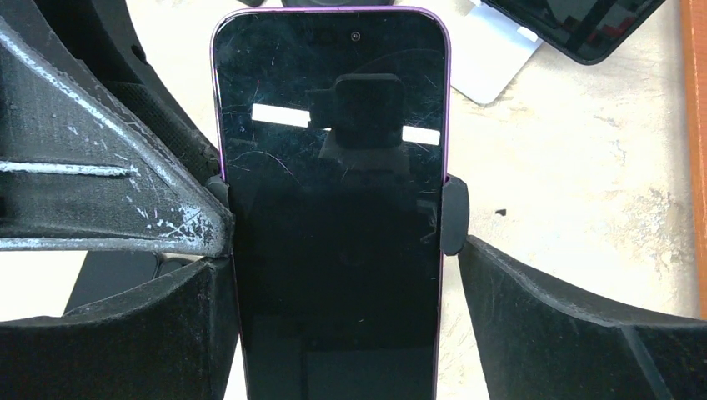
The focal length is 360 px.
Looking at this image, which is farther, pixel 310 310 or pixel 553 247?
pixel 553 247

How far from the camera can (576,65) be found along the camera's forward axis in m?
0.30

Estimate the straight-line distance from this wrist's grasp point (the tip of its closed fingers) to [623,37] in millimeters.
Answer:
226

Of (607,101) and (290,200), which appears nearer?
(290,200)

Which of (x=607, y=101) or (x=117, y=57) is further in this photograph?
(x=607, y=101)

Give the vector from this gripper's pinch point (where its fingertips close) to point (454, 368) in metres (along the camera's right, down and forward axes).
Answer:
(0.073, 0.109, 0.124)

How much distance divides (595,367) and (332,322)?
0.248 feet

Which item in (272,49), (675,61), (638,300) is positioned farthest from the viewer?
(675,61)

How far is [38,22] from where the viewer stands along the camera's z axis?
98mm

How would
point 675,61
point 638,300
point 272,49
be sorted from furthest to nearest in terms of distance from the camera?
point 675,61, point 638,300, point 272,49

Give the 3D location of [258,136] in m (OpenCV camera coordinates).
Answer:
(-0.030, -0.021, 0.107)

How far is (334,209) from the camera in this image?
111 mm

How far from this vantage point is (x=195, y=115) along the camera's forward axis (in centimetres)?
33.6

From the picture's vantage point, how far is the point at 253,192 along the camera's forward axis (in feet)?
0.36

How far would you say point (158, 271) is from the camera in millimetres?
306

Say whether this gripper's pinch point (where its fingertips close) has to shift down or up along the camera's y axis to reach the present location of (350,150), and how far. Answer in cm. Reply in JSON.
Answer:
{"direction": "up", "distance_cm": 3.1}

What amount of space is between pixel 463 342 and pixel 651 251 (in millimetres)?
159

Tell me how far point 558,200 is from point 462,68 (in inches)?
5.31

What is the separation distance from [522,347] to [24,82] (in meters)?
0.15

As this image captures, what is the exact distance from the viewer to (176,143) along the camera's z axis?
0.12m

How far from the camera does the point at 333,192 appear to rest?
110 mm

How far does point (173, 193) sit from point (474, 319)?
0.11 meters

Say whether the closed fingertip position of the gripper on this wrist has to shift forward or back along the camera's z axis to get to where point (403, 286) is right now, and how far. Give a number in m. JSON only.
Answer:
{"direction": "back", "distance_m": 0.033}

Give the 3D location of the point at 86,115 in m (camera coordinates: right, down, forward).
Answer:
(-0.079, -0.026, 0.103)

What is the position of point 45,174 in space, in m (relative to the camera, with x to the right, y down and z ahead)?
(-0.094, -0.009, 0.106)

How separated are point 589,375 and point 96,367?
86 mm

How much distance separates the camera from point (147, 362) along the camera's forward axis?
2.90 inches
